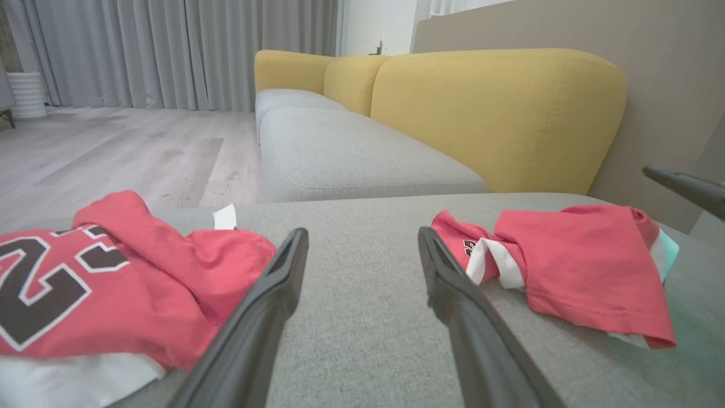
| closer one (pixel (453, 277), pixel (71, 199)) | pixel (453, 277) |
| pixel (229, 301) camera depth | 19cm |
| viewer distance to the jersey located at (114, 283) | 16cm |
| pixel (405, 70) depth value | 124cm |
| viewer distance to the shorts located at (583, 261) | 23cm |
